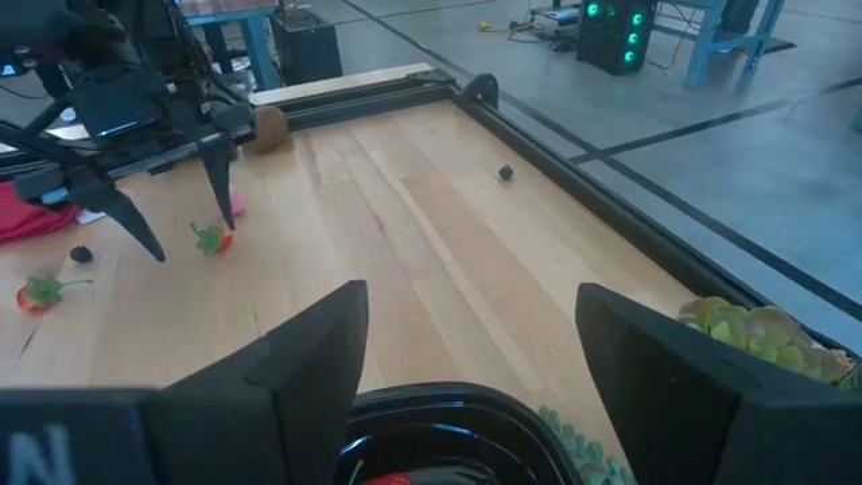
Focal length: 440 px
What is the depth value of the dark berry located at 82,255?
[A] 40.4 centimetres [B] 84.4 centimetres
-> A
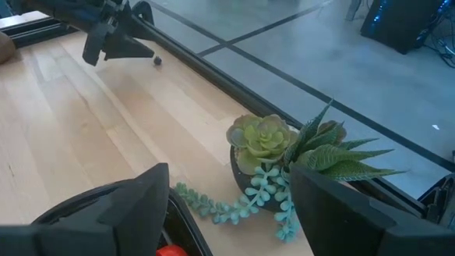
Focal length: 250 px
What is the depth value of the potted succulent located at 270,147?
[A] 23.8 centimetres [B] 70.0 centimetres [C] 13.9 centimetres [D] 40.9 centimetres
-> A
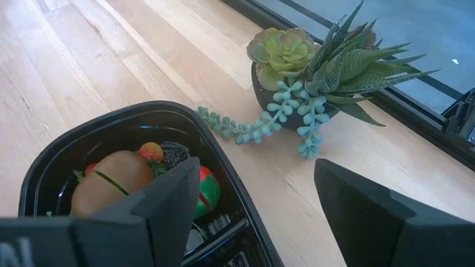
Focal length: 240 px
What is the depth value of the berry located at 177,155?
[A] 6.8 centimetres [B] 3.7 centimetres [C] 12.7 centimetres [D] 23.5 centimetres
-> D
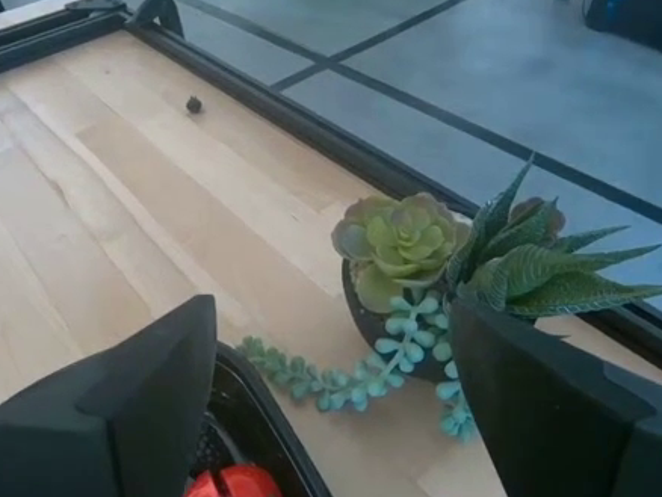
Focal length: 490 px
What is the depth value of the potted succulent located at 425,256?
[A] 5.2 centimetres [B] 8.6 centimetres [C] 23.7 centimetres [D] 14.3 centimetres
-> C
